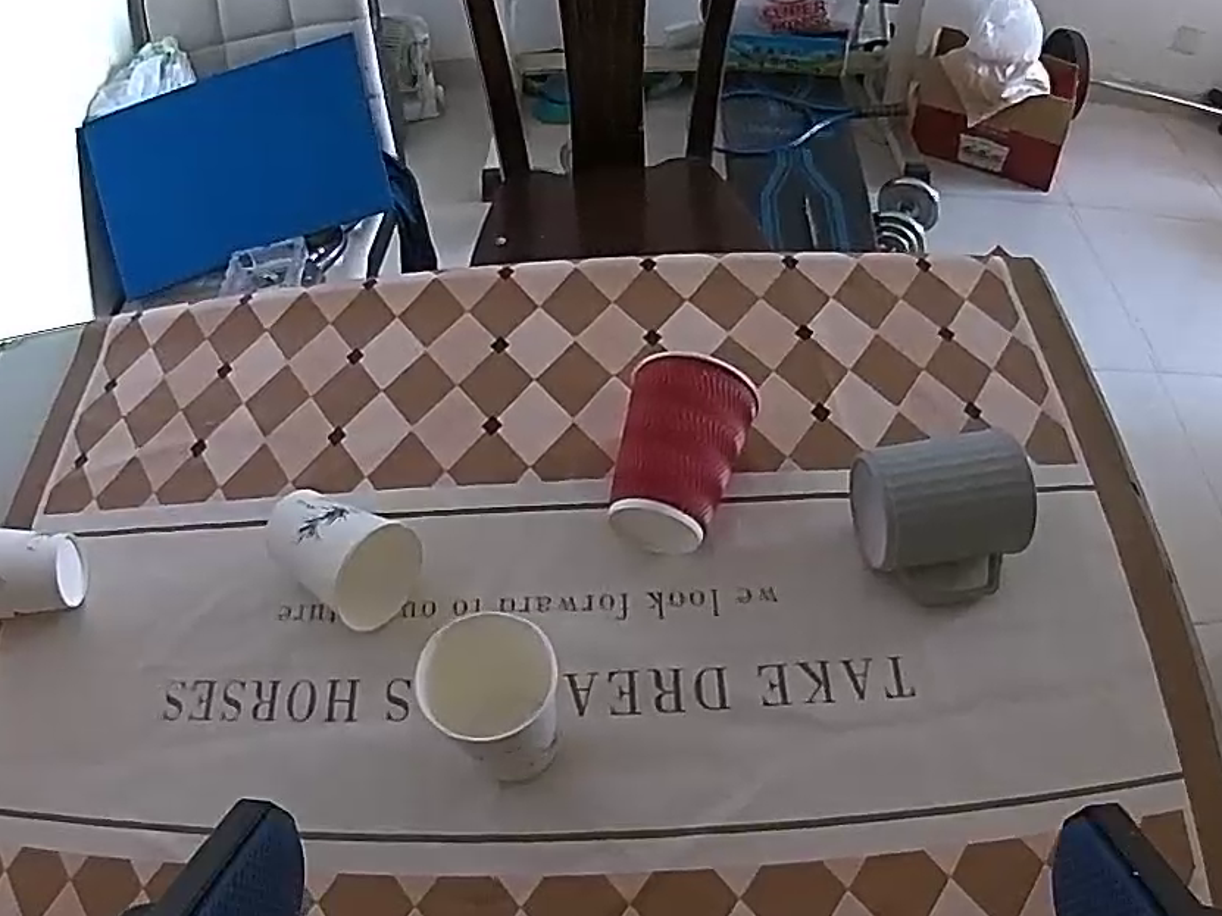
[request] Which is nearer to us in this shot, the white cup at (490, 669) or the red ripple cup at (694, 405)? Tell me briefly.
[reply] The white cup is nearer.
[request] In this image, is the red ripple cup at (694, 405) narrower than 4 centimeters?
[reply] nope
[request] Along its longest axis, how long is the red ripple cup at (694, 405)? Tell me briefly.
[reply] Around 13.4 centimeters long.
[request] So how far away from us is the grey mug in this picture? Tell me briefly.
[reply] About 55.0 centimeters from the camera.
